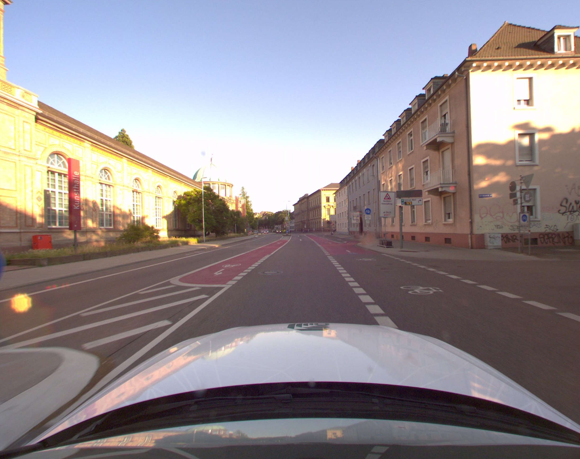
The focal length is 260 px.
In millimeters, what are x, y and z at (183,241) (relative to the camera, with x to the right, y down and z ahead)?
(-11570, 1314, 28979)

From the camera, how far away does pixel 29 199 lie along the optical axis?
17453mm

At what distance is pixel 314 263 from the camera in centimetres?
1117

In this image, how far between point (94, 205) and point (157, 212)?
11.5m

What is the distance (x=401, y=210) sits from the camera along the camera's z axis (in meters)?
26.9

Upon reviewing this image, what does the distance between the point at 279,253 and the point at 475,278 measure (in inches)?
423

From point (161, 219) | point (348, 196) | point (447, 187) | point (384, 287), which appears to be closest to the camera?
point (384, 287)

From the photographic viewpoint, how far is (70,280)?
9.99 metres

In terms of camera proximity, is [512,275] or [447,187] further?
[447,187]

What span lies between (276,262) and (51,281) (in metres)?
8.25

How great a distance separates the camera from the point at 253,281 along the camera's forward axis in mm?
7543

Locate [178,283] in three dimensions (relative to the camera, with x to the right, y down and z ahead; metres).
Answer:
(-3.29, 1.59, 7.89)

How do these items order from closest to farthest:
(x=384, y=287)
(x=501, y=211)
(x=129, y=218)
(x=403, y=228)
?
(x=384, y=287)
(x=501, y=211)
(x=403, y=228)
(x=129, y=218)

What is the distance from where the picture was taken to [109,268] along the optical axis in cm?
1270

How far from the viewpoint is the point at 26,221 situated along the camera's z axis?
1731 cm

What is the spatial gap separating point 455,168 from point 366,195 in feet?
78.4

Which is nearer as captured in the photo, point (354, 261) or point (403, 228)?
point (354, 261)

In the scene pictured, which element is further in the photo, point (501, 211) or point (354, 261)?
point (501, 211)

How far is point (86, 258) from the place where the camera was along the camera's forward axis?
51.0 feet

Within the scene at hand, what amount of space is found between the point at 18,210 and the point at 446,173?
1119 inches

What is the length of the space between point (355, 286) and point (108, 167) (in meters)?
28.3

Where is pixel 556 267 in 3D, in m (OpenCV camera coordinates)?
(9.73, 1.36, 8.75)

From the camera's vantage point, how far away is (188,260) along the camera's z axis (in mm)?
14899
